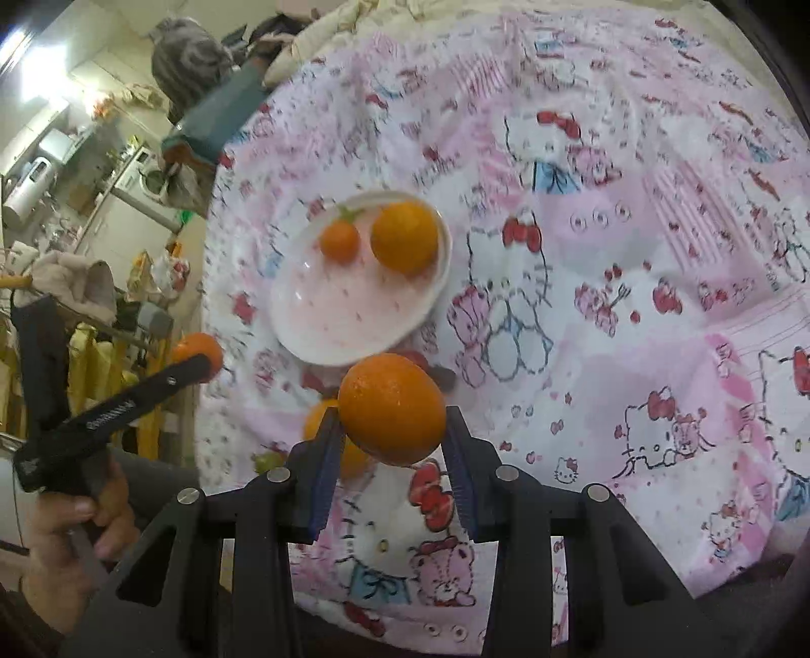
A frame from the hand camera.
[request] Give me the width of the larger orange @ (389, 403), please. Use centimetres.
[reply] about 4.1 centimetres
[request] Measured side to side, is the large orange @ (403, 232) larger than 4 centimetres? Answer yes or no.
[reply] yes
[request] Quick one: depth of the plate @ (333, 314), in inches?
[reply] about 12.3 inches
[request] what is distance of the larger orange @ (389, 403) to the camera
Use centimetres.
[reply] about 9.8 centimetres
